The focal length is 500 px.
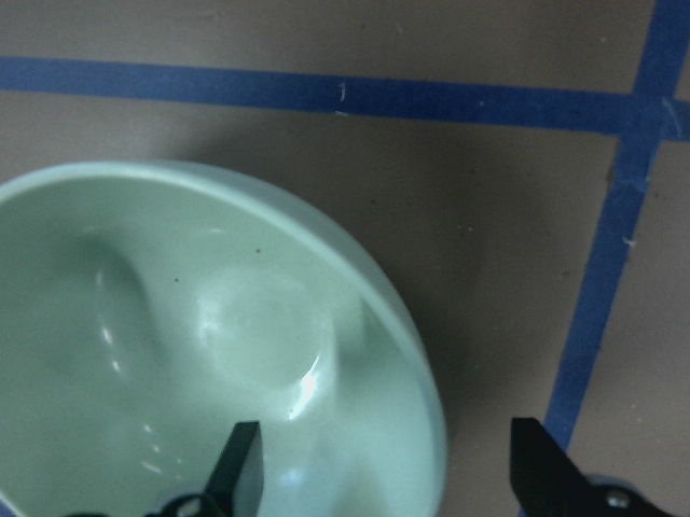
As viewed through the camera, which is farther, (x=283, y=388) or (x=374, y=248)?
(x=283, y=388)

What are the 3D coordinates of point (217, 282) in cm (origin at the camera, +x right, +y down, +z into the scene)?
(-4.3, 0.8, 16.5)

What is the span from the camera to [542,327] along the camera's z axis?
0.508 ft

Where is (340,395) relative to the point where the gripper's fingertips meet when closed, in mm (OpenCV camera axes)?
(-14, -13, 3)

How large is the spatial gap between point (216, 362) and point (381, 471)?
0.071 metres

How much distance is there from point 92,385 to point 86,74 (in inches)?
3.91

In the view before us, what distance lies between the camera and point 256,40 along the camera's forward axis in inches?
5.39

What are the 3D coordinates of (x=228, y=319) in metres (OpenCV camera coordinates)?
(-0.040, 0.021, 0.169)

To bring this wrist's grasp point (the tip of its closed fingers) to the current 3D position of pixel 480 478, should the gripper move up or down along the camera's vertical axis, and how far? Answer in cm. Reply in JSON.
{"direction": "down", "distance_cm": 2.3}

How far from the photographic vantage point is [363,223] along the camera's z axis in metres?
0.152

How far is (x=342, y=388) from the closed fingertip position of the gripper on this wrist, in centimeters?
2.1

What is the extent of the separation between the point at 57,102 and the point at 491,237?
0.455 feet

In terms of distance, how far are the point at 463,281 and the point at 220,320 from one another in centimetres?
8.1

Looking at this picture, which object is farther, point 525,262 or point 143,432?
point 143,432

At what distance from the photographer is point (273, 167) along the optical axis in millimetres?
150

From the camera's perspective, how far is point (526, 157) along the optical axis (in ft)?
0.447

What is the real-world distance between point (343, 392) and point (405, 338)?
0.229 feet

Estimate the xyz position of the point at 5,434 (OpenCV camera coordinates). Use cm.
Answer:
(-10.1, 5.2, 14.8)

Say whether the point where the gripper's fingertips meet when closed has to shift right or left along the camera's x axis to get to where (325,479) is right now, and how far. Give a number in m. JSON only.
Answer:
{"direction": "left", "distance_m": 0.019}

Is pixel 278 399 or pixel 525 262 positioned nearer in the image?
pixel 525 262

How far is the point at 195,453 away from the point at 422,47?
152mm

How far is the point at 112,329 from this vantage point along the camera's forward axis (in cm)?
17.0

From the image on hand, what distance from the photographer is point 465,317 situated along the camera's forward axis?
6.23 inches

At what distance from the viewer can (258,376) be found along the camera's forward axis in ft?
0.577

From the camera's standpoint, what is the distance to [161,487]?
170 millimetres
